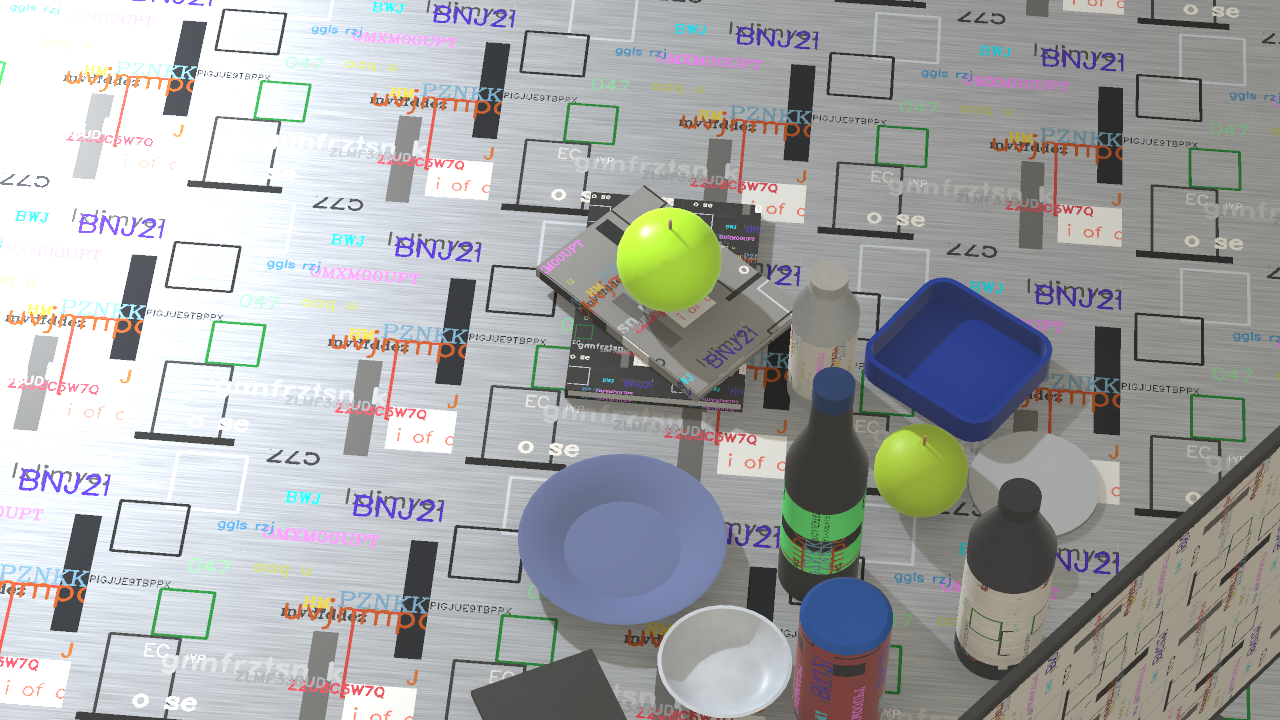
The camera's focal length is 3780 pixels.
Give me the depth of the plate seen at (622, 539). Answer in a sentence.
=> The distance between the lens and the plate seen at (622, 539) is 2.84 m.
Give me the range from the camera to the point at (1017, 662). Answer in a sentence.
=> The point at (1017, 662) has a depth from the camera of 2.75 m.
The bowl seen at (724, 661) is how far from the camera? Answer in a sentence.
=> The camera is separated from the bowl seen at (724, 661) by 2.77 m.
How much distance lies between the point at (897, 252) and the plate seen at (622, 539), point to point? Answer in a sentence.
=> The distance separating the point at (897, 252) and the plate seen at (622, 539) is roughly 0.36 m.
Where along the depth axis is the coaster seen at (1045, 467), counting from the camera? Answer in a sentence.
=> Measured from the camera, the coaster seen at (1045, 467) is 2.88 m away.
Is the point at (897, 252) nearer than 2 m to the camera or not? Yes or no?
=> no
